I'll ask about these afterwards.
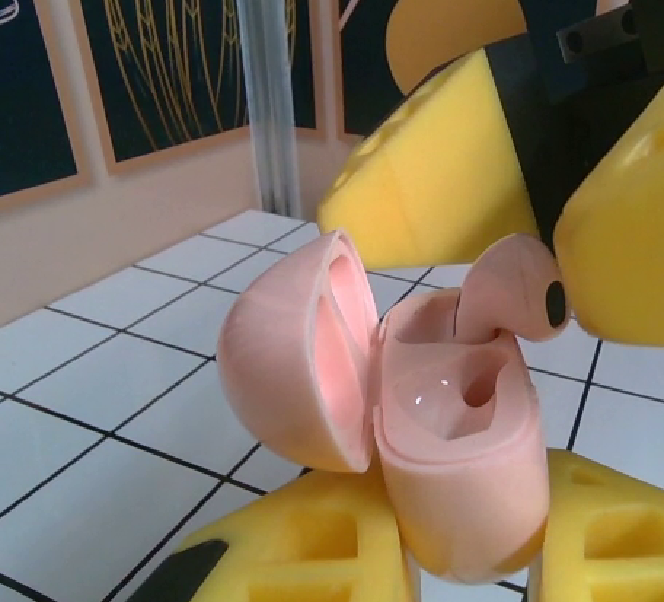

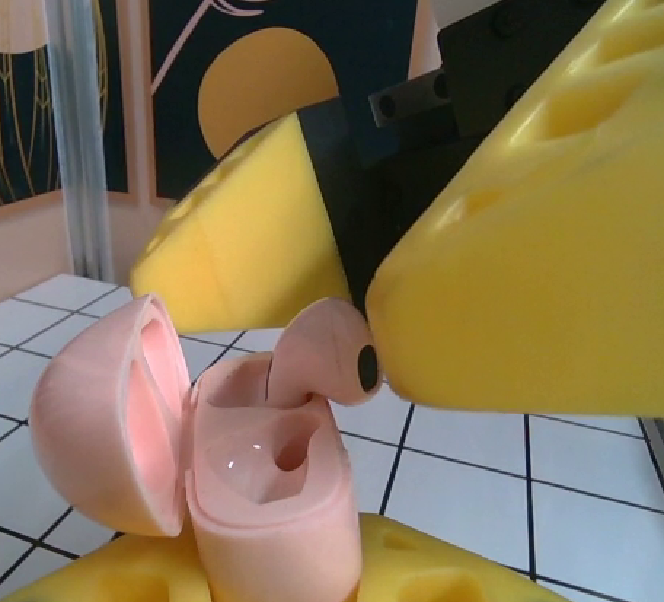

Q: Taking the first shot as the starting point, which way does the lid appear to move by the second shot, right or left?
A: left
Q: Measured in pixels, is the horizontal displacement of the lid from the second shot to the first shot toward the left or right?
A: right
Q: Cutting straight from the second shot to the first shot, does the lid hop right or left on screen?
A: right
